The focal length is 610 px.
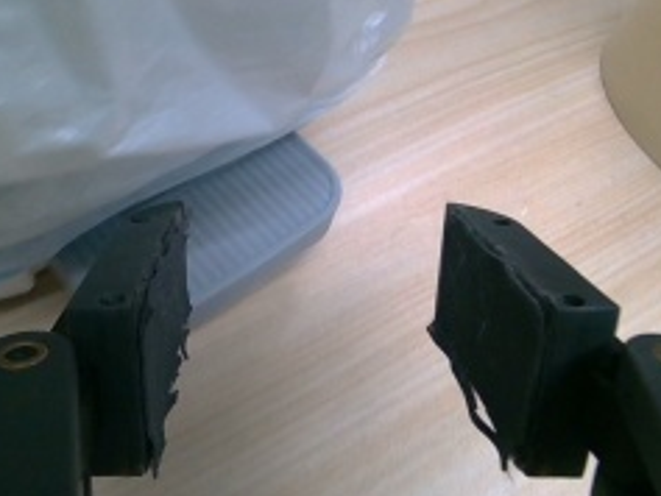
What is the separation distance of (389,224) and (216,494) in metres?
0.090

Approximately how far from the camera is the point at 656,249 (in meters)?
0.207

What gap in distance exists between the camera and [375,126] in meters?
0.204

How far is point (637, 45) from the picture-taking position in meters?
0.228

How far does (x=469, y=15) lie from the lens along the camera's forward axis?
0.842ft

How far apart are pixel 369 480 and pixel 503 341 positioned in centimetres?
6.9

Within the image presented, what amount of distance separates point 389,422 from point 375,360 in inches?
0.61

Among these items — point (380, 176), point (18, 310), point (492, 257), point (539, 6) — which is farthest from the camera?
point (539, 6)

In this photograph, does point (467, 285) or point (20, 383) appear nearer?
point (20, 383)

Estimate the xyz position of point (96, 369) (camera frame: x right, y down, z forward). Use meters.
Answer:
(-0.029, 0.015, 0.072)

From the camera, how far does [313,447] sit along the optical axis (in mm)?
141

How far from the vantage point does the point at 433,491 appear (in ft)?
0.471

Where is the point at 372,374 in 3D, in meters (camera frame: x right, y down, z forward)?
(0.010, 0.032, 0.155)

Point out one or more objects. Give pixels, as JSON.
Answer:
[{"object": "pale plastic liner", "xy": [20, 57]}]

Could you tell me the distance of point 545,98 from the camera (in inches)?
9.36

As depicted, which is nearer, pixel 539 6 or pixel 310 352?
pixel 310 352

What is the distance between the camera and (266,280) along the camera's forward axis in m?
0.161

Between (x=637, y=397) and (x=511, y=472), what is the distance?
0.093 meters
